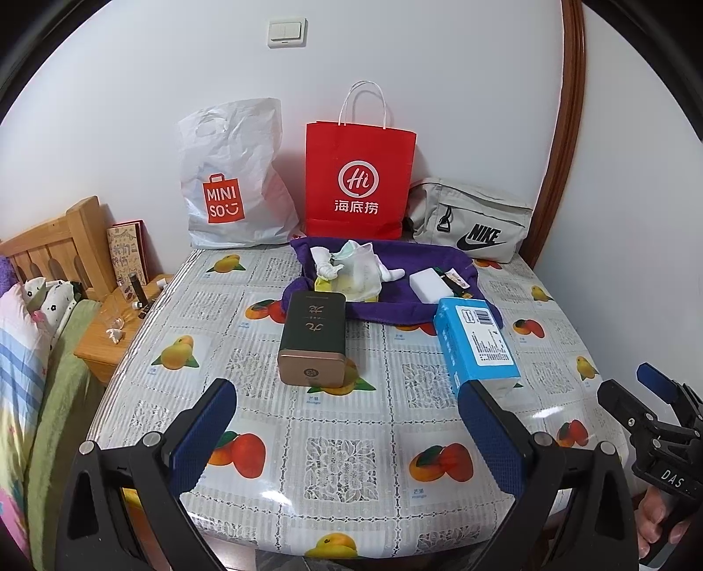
[request] Camera-wise, the white Miniso bag at pixel column 237, row 185 or the red paper bag at pixel column 358, row 176, which is closer?
[reply] The white Miniso bag
[request] Camera-wise, the dark green tin at pixel column 314, row 338 or the fruit-print tablecloth at pixel column 334, row 461, which is closer?
[reply] The fruit-print tablecloth
[request] Camera-wise, the blue tissue pack at pixel column 477, row 338 or the grey Nike pouch at pixel column 472, row 224, which is closer?
[reply] The blue tissue pack
